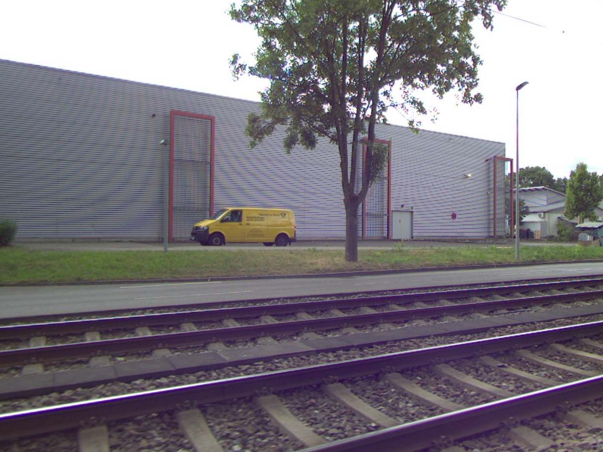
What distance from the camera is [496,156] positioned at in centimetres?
4438

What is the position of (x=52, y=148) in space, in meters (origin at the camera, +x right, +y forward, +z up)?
(-13.28, 26.83, 4.01)

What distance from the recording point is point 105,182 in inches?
1106

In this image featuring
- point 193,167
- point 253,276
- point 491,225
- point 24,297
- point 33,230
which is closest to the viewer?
point 24,297

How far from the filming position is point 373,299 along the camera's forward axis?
9.02m

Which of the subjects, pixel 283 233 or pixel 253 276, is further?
pixel 283 233

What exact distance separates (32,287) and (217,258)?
5.78 meters

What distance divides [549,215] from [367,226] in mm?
43721

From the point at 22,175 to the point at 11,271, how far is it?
12469mm

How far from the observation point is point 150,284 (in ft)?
45.7

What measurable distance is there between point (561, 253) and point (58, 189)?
1052 inches

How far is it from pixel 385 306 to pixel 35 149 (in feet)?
78.9

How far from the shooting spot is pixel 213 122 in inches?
1229

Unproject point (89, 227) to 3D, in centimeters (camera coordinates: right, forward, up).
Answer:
(-1170, 2771, -7)

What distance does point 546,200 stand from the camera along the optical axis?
239 ft

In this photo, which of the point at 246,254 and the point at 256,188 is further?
the point at 256,188

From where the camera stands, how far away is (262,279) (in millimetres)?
14805

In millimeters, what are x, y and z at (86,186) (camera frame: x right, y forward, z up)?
(-11838, 27657, 2140)

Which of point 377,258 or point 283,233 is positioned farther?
point 283,233

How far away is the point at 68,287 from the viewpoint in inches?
514

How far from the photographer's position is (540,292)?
34.1 feet

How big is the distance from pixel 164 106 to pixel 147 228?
7143mm

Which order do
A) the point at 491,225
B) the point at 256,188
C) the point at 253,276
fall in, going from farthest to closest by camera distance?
1. the point at 491,225
2. the point at 256,188
3. the point at 253,276
